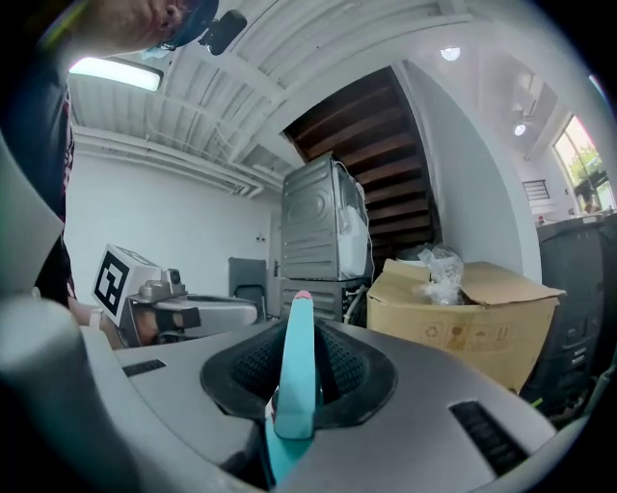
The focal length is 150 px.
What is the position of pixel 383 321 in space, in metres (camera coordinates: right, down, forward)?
(0.206, 0.208, 0.350)

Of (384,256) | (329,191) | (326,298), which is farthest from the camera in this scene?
(384,256)

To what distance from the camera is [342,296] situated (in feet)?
2.402

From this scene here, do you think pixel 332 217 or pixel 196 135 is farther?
pixel 196 135

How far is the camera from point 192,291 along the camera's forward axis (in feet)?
5.460

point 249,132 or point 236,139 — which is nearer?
point 249,132

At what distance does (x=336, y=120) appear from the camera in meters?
1.218

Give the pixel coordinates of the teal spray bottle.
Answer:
(294, 386)

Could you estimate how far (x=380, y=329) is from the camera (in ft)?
1.167

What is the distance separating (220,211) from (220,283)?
3.718 ft

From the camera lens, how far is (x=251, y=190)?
227.9 cm

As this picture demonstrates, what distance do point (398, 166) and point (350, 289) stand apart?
59.24 inches

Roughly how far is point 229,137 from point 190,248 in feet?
5.280

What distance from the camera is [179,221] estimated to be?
1655 millimetres

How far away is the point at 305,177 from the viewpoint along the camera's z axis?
997 millimetres

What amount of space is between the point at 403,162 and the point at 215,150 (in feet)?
8.118

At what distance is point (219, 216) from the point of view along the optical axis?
2.078 meters

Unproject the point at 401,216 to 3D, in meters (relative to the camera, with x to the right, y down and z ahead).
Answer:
(1.312, -0.421, 1.829)
